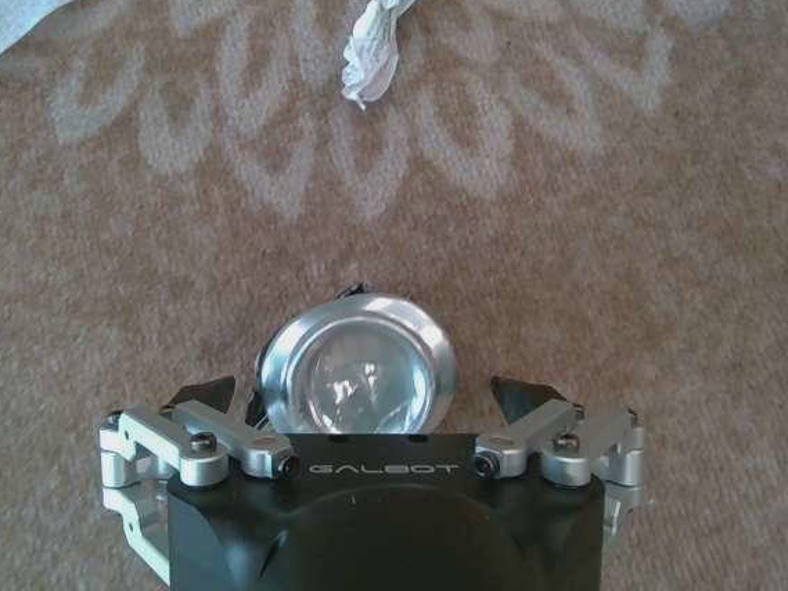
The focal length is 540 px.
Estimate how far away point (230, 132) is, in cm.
24.6
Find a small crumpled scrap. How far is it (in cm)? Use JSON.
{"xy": [388, 24], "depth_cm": 24.2}
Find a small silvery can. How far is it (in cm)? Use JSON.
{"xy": [360, 373], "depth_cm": 18.9}
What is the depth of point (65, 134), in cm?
24.6
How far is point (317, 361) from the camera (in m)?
0.190
